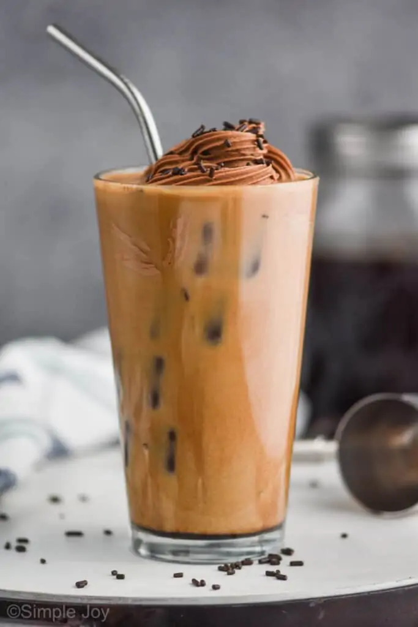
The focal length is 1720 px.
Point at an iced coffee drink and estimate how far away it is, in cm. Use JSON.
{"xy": [207, 338], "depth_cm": 66.1}
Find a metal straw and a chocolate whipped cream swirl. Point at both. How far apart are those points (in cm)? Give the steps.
Metal straw: pixel (119, 85), depth ≈ 70.6 cm
Chocolate whipped cream swirl: pixel (223, 159), depth ≈ 66.9 cm
Offset across the image ≈ 5.4 cm
Depth offset = 70.6 - 66.9 = 3.7 cm
Total distance = sqrt(offset across the image^2 + depth offset^2) = sqrt(5.4^2 + 3.7^2) = 6.5 cm
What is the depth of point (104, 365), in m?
0.854
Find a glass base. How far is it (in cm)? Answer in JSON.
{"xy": [205, 546], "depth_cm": 67.9}
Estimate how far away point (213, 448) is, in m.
0.672
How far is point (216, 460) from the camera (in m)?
0.674
